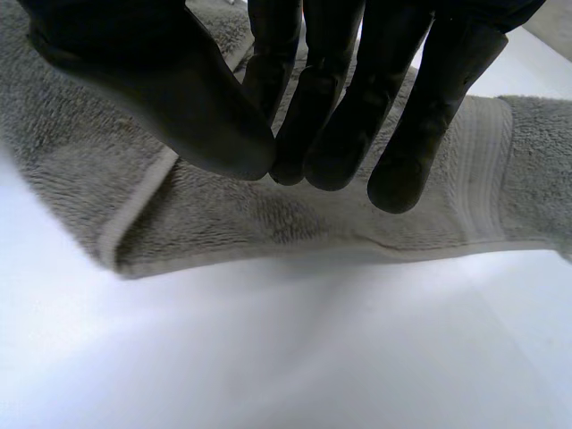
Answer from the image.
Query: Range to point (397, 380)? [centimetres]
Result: 24.2 cm from the camera.
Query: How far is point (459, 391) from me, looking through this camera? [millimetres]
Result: It's about 244 mm away.
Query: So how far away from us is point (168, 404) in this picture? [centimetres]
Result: Somewhere near 21.9 cm.
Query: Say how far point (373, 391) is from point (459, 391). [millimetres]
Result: Close to 63 mm.
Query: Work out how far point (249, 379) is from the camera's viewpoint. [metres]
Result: Estimated at 0.234 m.
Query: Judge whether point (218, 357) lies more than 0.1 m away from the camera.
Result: Yes.
